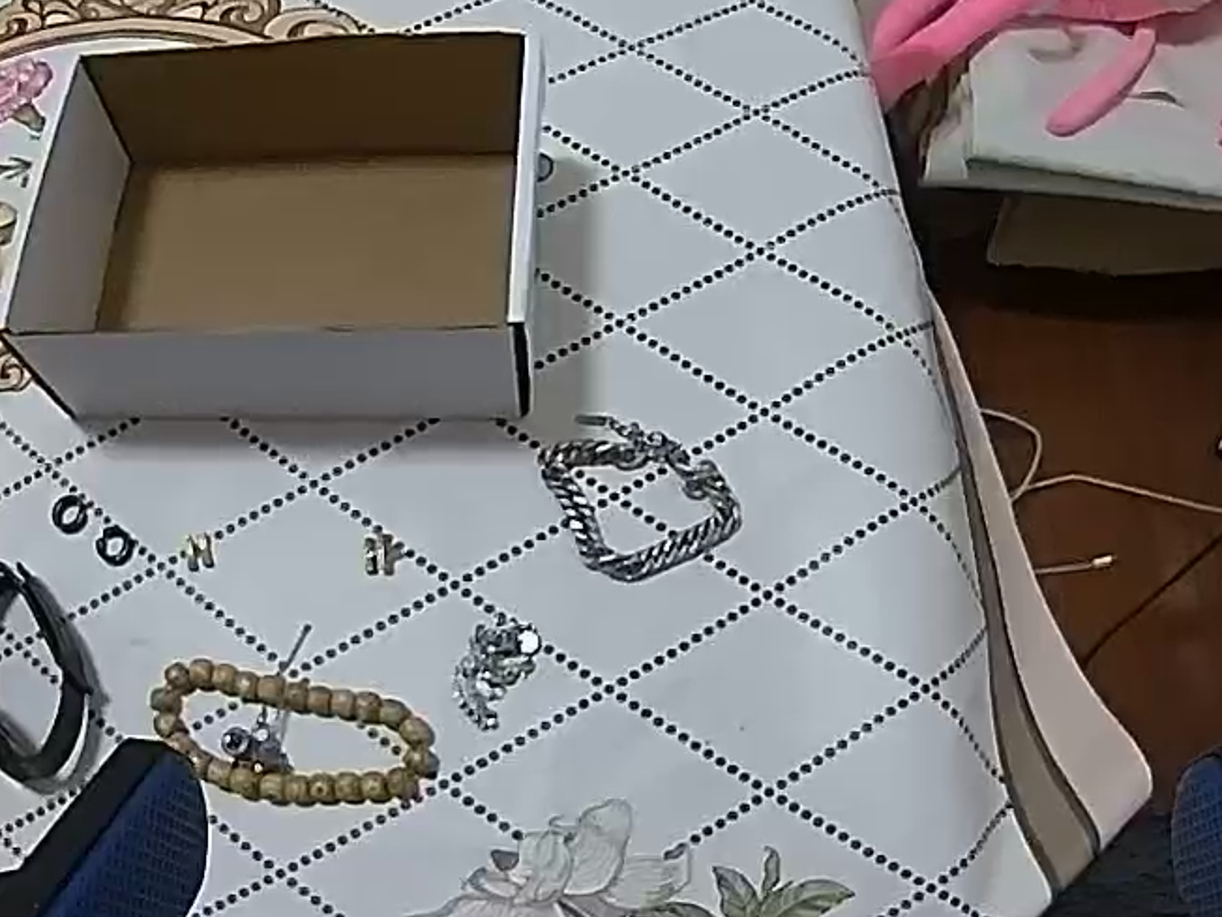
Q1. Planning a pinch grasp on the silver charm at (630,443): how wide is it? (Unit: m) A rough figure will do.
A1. The silver charm at (630,443) is roughly 0.05 m across.

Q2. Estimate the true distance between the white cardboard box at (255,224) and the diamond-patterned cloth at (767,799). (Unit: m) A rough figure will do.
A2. Measured in 3D, the distance from the white cardboard box at (255,224) to the diamond-patterned cloth at (767,799) is 0.29 m.

